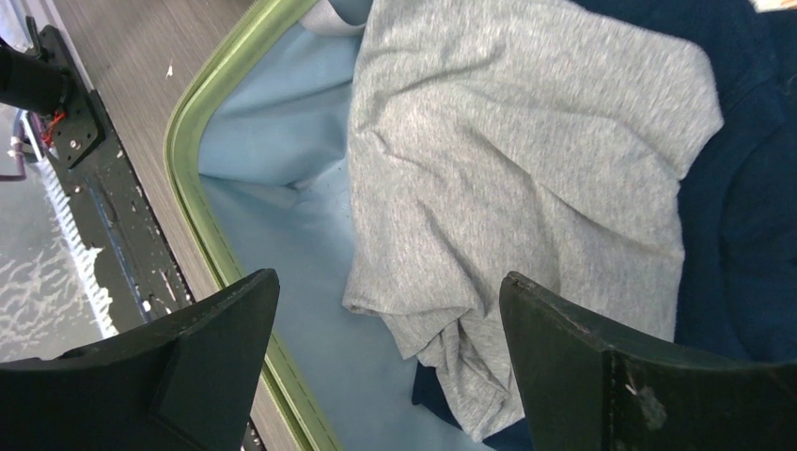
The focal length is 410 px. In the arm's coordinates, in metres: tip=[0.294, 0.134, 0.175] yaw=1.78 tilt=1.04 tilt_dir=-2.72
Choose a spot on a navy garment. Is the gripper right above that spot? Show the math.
Navy garment: at (737, 196)
Going straight down, the gripper lands at: (446, 281)
Offset right in the image ≈ 0.156 m
Offset up in the image ≈ 0.043 m
Image right, in the arm's axes = (cos(yaw), sin(yaw)) = (cos(1.78), sin(1.78)) = (-0.208, 0.978)
Image up, in the arm's axes = (-sin(yaw), cos(yaw)) = (-0.978, -0.208)
Move = offset right × image right + offset up × image up = 0.156 × (-0.208, 0.978) + 0.043 × (-0.978, -0.208) = (-0.075, 0.144) m
Target = tip + move = (0.294, 0.134) + (-0.075, 0.144) = (0.219, 0.278) m
Distance to move = √((-0.075)² + 0.144²) = 0.162 m
Lined up (within 0.02 m)? 0.162 ≥ 0.02, so no
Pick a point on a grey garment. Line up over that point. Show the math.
Grey garment: at (535, 119)
Going straight down, the gripper lands at: (446, 281)
Offset right in the image ≈ 0.056 m
Offset up in the image ≈ 0.090 m
Image right, in the arm's axes = (cos(yaw), sin(yaw)) = (cos(1.78), sin(1.78)) = (-0.208, 0.978)
Image up, in the arm's axes = (-sin(yaw), cos(yaw)) = (-0.978, -0.208)
Move = offset right × image right + offset up × image up = 0.056 × (-0.208, 0.978) + 0.090 × (-0.978, -0.208) = (-0.100, 0.036) m
Target = tip + move = (0.294, 0.134) + (-0.100, 0.036) = (0.194, 0.170) m
Distance to move = √((-0.100)² + 0.036²) = 0.106 m
Lined up to begin with (within 0.02 m)? 0.106 ≥ 0.02, so no
